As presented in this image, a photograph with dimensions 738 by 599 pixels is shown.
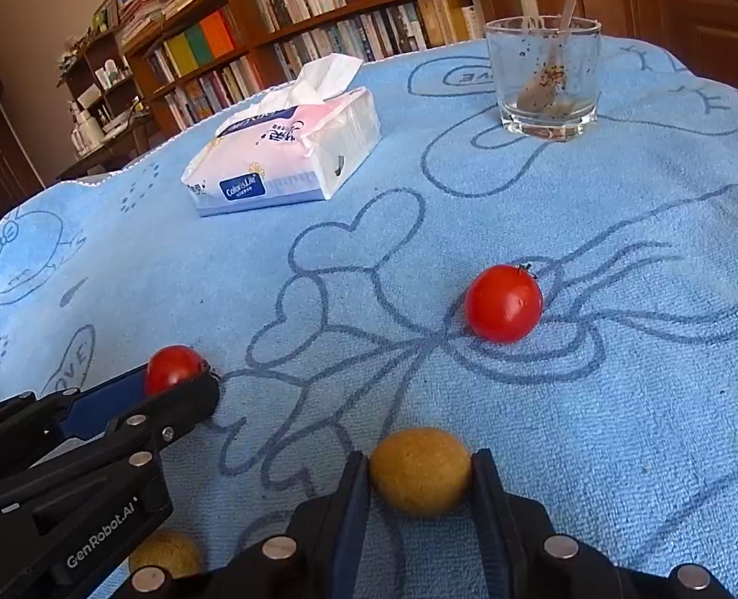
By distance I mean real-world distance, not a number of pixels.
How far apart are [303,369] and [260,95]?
0.40 meters

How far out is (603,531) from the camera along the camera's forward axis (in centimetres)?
9.4

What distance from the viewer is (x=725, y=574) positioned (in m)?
0.07

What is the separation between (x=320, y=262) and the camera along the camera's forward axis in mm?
224

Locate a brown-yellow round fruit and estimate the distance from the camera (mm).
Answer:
[421,470], 105 mm

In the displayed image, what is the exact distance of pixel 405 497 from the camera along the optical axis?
0.10 metres

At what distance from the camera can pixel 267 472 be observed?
0.15m

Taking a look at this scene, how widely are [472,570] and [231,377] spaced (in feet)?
0.43

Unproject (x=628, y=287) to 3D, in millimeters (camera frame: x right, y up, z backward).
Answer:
(99, 7, -150)

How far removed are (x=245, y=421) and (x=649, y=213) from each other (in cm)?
19.9

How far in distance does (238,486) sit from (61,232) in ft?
1.59

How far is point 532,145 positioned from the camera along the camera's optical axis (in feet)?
0.80

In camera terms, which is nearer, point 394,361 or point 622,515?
point 622,515

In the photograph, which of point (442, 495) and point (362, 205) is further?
point (362, 205)

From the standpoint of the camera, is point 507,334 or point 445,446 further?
point 507,334

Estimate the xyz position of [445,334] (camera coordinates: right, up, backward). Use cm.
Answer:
(2.9, -1.3, -16.5)

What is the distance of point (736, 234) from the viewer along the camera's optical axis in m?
0.14

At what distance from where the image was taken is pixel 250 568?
69 mm
